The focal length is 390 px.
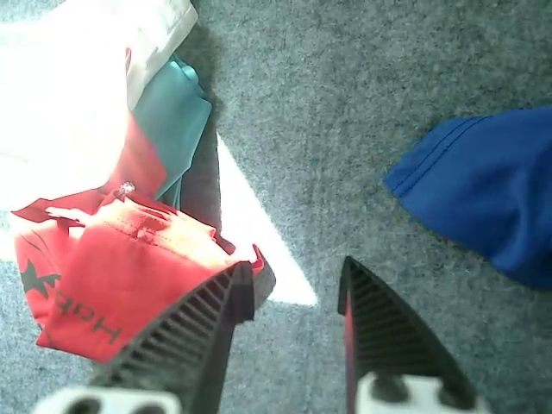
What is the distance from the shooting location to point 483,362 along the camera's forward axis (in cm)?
25.4

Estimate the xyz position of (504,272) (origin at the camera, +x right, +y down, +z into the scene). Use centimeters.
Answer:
(14.7, 4.1, 24.9)

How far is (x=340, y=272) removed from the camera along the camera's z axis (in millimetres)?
274

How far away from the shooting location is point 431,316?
0.857 ft

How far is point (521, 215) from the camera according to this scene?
23.8cm

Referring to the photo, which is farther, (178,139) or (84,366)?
(84,366)

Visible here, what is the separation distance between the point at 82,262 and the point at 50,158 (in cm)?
6.2

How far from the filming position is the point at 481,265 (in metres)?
0.255

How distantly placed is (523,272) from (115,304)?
253mm

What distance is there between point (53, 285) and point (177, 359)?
0.225 m

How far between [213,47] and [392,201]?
17.7 centimetres

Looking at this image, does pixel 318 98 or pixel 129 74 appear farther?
pixel 318 98

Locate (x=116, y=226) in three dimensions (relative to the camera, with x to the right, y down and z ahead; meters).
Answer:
(-0.092, 0.011, 0.226)

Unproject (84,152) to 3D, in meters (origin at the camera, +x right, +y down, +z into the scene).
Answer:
(-0.108, -0.032, 0.221)

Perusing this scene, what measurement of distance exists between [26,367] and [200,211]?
20.5 centimetres

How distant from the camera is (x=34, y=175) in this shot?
8.66 inches

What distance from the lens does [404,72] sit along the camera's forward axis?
268 mm

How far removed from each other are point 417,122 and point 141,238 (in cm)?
19.5

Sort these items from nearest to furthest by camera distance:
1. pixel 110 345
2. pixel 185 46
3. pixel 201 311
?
pixel 201 311, pixel 110 345, pixel 185 46

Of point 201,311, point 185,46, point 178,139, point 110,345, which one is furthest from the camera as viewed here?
point 185,46

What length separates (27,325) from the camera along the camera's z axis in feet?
1.082

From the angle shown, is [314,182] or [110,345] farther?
[314,182]

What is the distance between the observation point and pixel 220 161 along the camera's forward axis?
0.968ft
